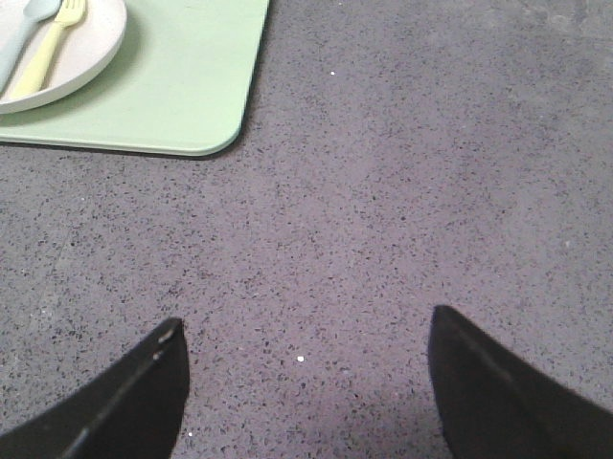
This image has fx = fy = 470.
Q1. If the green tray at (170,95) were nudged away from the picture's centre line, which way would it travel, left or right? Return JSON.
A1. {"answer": "left"}

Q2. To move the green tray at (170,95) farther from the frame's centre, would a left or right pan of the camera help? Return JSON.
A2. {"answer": "right"}

